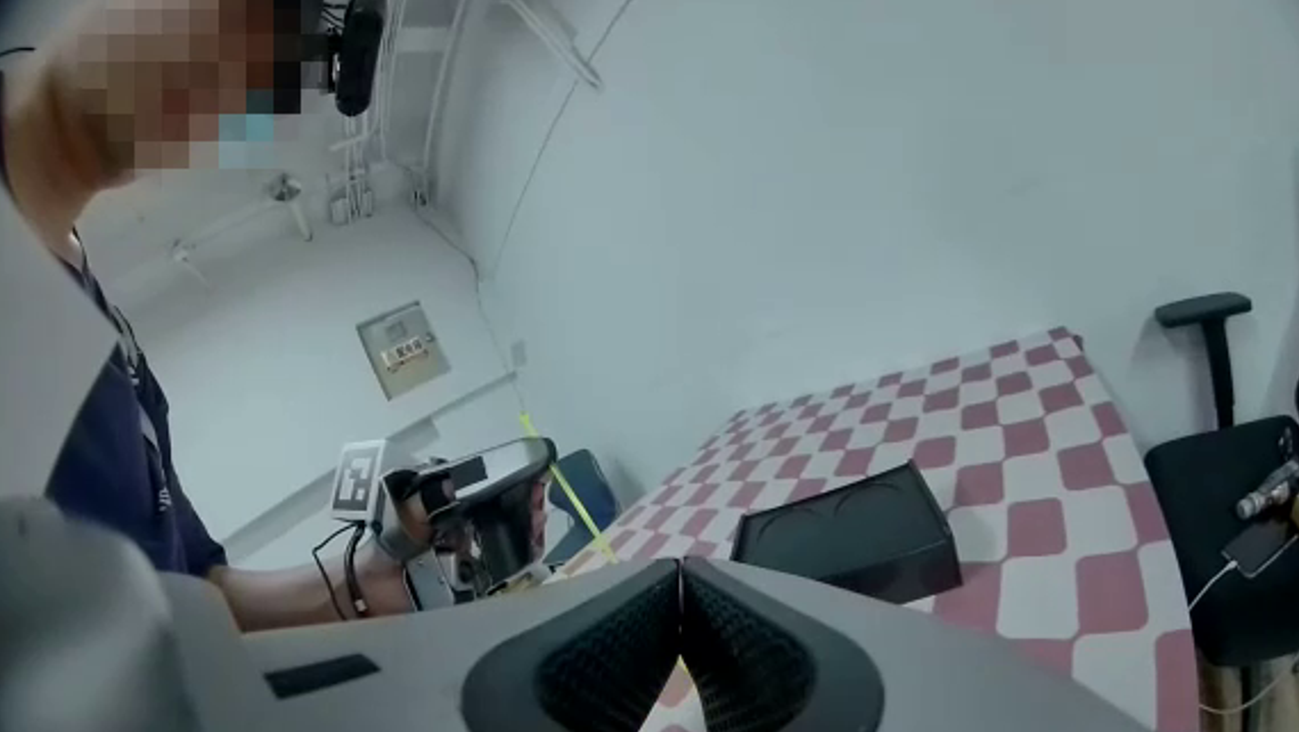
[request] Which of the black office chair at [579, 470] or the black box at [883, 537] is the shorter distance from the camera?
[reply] black box
